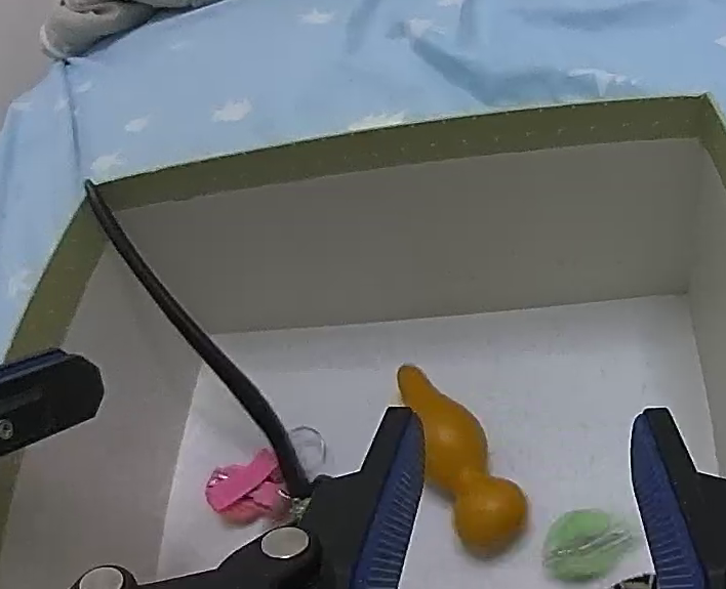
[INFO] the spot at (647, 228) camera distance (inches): 8.6
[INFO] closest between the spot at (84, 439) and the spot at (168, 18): spot at (84, 439)
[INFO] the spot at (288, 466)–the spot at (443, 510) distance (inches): 2.4
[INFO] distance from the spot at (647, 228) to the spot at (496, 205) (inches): 2.3
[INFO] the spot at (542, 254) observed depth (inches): 9.4
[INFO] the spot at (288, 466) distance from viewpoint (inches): 9.3
